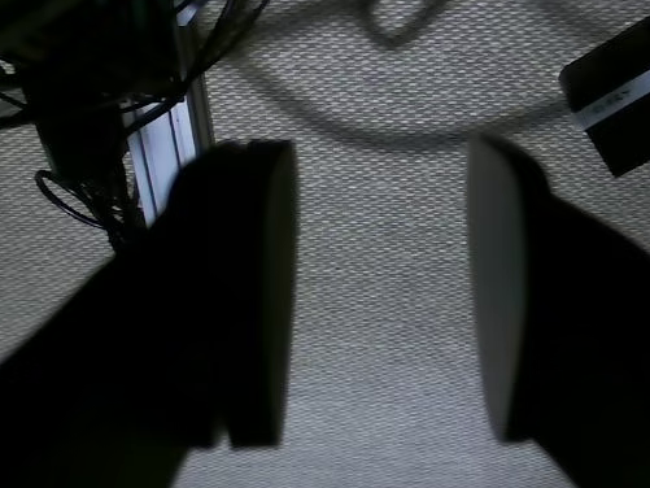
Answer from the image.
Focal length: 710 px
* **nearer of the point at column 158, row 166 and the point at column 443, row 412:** The point at column 158, row 166
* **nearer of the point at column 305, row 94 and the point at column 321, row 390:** The point at column 305, row 94
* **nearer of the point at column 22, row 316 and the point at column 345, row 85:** The point at column 345, row 85
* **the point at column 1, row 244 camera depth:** 82.2 cm
